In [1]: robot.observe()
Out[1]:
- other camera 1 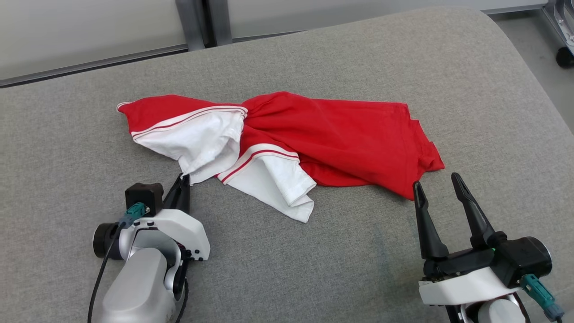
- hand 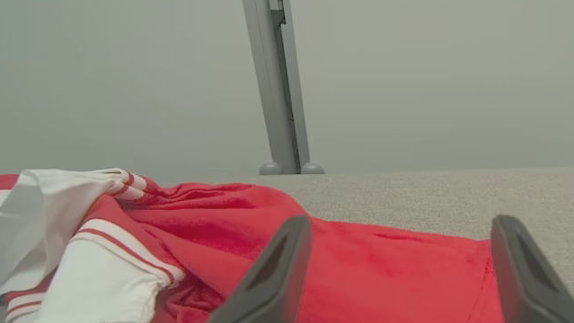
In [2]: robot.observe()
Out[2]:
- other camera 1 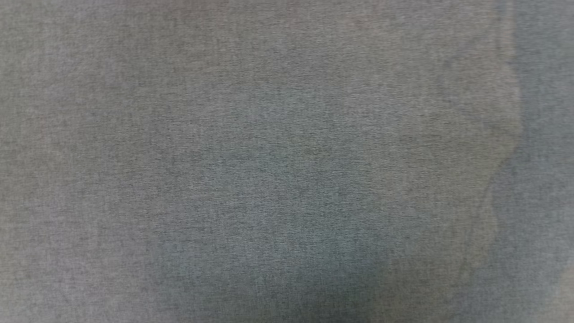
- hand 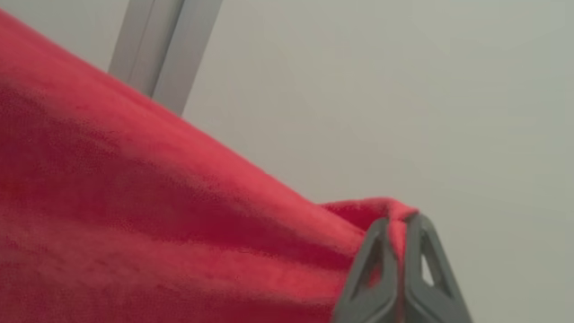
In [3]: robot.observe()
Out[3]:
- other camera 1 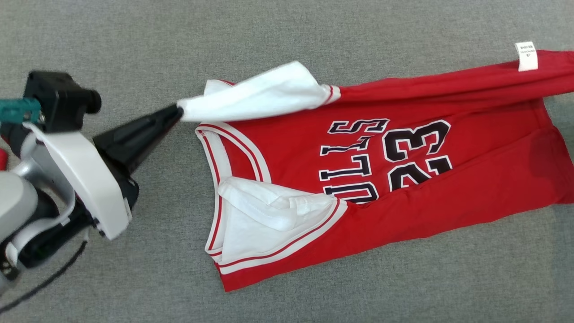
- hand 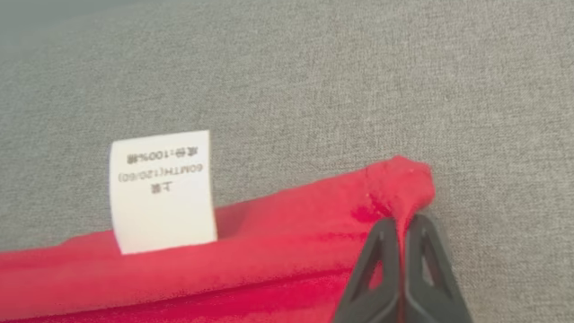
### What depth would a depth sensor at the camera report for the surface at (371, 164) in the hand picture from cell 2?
343 mm

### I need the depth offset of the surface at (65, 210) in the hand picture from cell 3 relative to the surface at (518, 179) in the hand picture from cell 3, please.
81 mm

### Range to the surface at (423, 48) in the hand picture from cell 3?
205 mm

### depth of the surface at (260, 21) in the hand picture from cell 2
365 mm

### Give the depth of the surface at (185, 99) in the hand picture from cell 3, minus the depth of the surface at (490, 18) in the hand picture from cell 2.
-70 mm

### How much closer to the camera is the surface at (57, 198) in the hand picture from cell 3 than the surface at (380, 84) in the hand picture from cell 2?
94 mm

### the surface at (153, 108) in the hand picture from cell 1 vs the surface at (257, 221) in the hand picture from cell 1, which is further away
The surface at (153, 108) in the hand picture from cell 1

